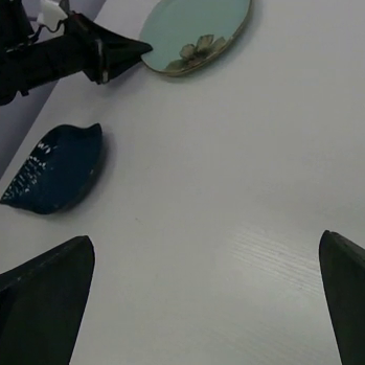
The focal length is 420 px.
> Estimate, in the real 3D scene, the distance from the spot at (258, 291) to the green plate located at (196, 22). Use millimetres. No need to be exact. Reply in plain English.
Around 427 mm, point to point.
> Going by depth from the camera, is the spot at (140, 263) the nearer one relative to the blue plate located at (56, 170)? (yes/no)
Yes.
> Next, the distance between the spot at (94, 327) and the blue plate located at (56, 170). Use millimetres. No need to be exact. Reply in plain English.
Just about 258 mm.
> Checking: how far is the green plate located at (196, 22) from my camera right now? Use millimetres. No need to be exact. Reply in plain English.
Looks like 641 mm.
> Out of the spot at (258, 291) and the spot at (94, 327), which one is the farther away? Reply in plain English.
The farther one is the spot at (94, 327).
